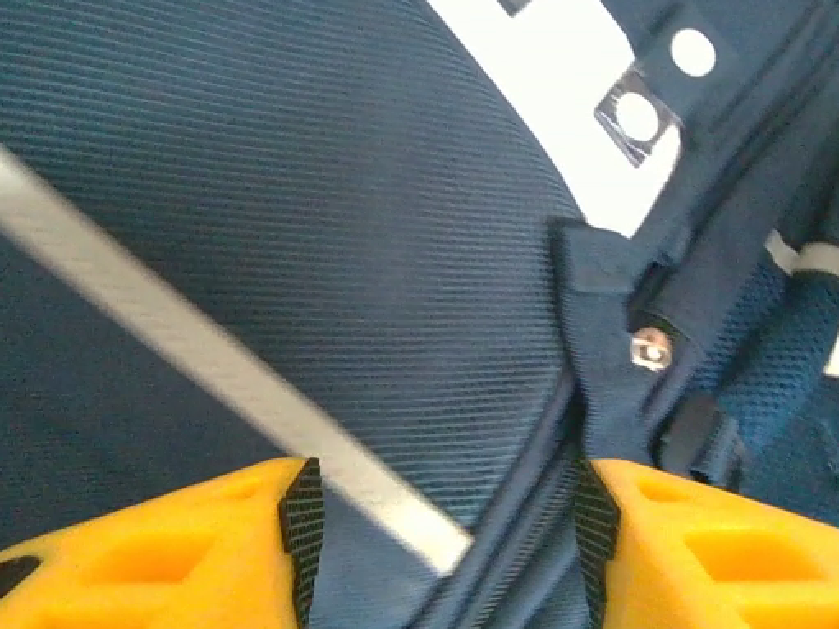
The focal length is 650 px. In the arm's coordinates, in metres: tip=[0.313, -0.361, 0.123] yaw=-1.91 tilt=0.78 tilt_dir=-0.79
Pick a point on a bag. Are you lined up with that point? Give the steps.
Bag: at (247, 135)
Going straight down, the gripper lands at: (357, 462)
Offset right in the image ≈ -0.027 m
Offset up in the image ≈ 0.069 m
Image right, in the arm's axes = (cos(yaw), sin(yaw)) = (cos(-1.91), sin(-1.91)) = (-0.333, -0.943)
Image up, in the arm's axes = (-sin(yaw), cos(yaw)) = (0.943, -0.333)
Move = offset right × image right + offset up × image up = -0.027 × (-0.333, -0.943) + 0.069 × (0.943, -0.333) = (0.074, 0.002) m
Target = tip + move = (0.313, -0.361) + (0.074, 0.002) = (0.387, -0.359) m
Distance to move = √(0.074² + 0.002²) = 0.074 m
Lined up (within 0.02 m)? 0.074 ≥ 0.02, so no
